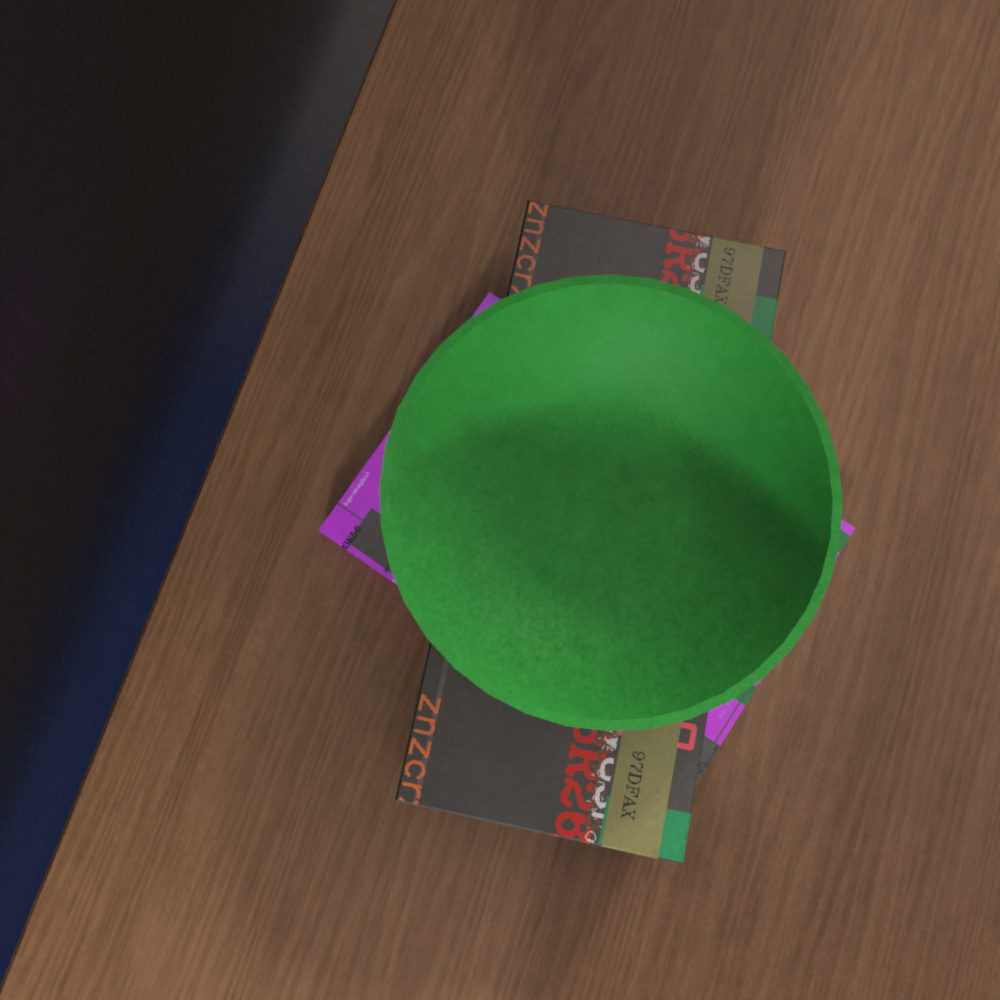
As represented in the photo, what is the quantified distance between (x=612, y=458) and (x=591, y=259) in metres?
0.074

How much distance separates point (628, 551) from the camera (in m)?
0.303

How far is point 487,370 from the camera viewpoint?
0.968 ft

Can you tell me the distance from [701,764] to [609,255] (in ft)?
0.631

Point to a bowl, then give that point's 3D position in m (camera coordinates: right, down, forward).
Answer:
[610, 502], at (0.037, 0.001, 0.306)

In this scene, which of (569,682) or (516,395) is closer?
(569,682)

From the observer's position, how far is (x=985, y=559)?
367mm

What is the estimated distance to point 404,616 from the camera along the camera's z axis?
36.3cm

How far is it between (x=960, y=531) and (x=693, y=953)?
0.196 meters

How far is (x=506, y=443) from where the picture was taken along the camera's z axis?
30.8 cm

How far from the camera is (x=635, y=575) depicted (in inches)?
11.89

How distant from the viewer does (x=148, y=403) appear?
0.348m

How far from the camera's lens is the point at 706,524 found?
0.305m

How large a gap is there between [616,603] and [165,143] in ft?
0.697

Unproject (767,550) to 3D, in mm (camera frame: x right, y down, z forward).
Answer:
(85, 16, 289)

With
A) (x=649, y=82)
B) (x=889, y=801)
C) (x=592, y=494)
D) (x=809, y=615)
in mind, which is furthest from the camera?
(x=649, y=82)

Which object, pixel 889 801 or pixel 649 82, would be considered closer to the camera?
pixel 889 801

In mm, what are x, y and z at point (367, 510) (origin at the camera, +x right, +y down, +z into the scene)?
(-52, 4, 360)
